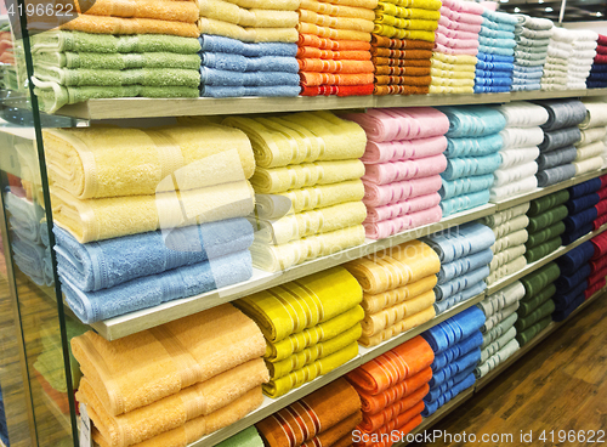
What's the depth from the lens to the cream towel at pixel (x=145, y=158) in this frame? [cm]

107.8 cm

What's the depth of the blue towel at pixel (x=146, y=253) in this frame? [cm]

109.2 cm

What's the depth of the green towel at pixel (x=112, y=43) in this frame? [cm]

100.8 cm

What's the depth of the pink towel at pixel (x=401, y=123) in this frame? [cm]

158.8 cm

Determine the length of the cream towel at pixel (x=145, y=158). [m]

0.346 m

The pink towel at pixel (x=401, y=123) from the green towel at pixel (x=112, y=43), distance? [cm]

79.4 cm

